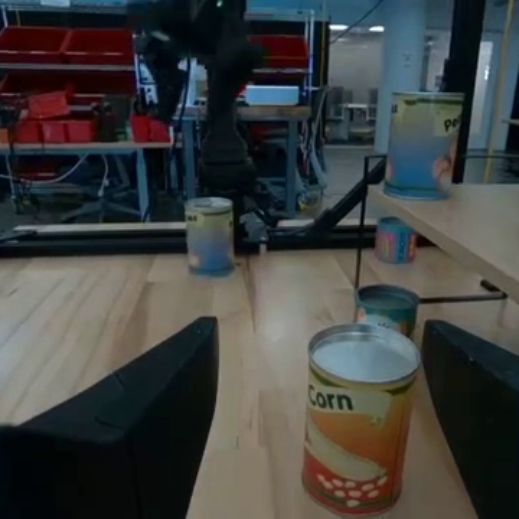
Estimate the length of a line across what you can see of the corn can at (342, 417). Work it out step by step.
Physical size ≈ 6.1 cm
Opposite edges: (306, 416), (408, 421)
Size in the image = √((408 - 306)² + (421 - 416)²) = 102 px
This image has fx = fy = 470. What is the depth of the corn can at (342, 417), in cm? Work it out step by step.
Distance = focal length · physical size / size in the image = 470 · 6.1 / 102 = 28.1 cm
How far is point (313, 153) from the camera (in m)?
3.25
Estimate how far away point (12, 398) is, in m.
0.39
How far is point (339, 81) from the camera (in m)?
4.01
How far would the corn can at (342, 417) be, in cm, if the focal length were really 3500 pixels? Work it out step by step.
Distance = focal length · physical size / size in the image = 3500 · 6.1 / 102 = 209.3 cm
